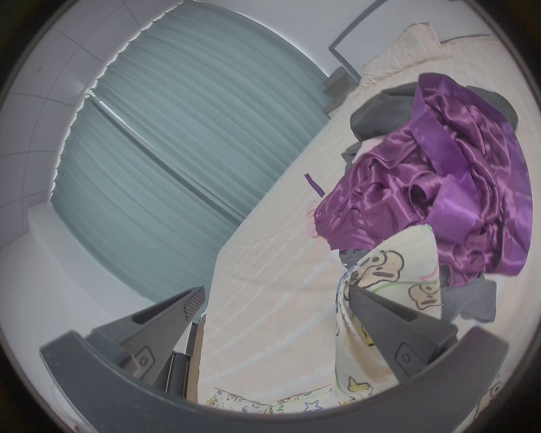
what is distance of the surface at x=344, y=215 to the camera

It's 207mm away.

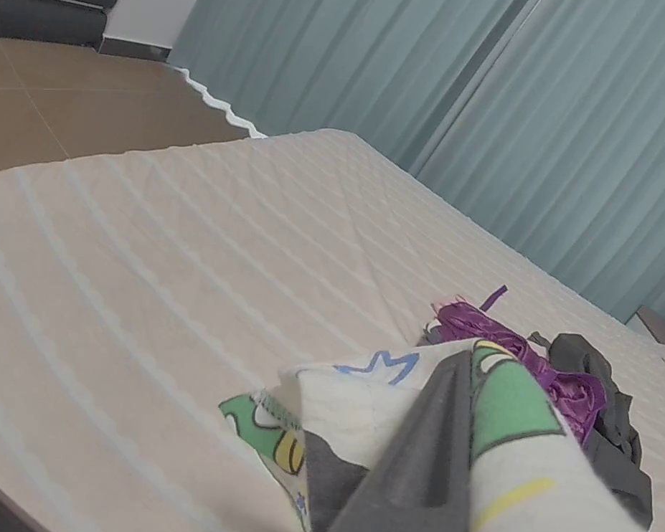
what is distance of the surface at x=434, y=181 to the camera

It's 1642mm away.

